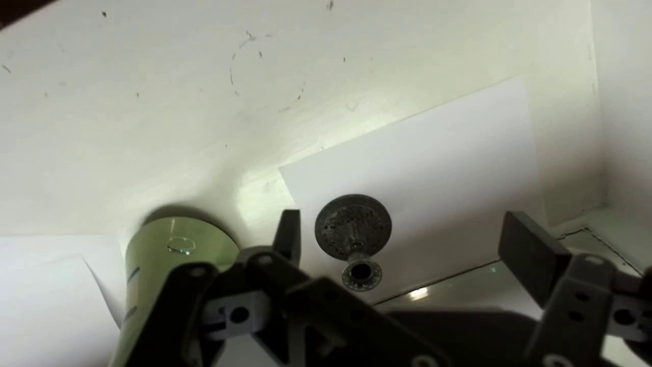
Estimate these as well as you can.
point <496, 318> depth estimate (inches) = 3.7
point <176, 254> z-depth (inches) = 15.4
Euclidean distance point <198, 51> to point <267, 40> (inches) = 2.6
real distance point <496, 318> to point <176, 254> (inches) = 14.2
